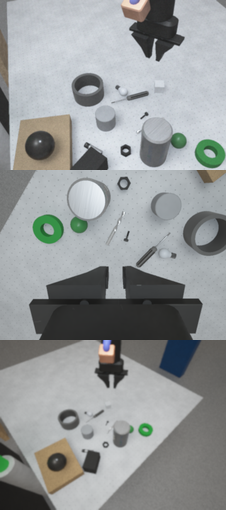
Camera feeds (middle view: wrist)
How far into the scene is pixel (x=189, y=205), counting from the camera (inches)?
Estimated at 14.6 inches.

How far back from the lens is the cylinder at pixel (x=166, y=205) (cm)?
I'd estimate 32.6 centimeters.

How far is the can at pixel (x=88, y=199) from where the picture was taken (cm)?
I'd say 25.7 centimeters.

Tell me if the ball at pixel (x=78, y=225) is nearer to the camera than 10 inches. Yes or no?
no

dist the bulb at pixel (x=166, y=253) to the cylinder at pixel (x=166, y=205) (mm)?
About 118 millimeters apart.

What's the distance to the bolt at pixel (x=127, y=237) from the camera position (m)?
Approximately 0.396 meters.

